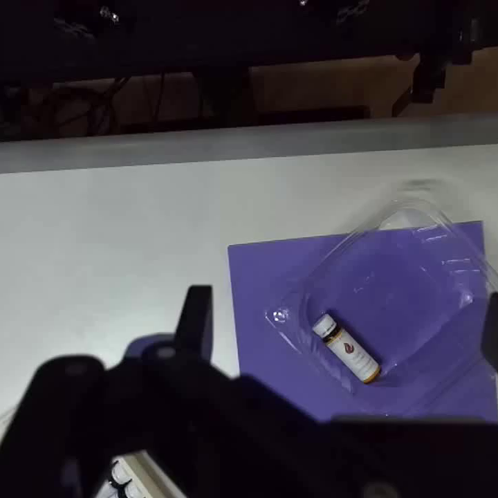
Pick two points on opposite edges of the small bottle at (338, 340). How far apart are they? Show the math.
Physical size ≈ 8.1 cm
Edge pixels: (318, 319), (376, 378)
Apparent size = √((376 − 318)² + (378 − 319)²) = 83 px
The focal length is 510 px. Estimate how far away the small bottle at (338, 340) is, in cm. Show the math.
Distance from the camera = focal length × physical size / apparent size = 510 × 8.1 / 83 = 49.8 cm
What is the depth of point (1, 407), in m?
0.546
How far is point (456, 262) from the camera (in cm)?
51.8
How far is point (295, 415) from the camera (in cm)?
8.9
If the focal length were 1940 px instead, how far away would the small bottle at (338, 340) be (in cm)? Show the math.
Distance from the camera = focal length × physical size / apparent size = 1940 × 8.1 / 83 = 189.3 cm
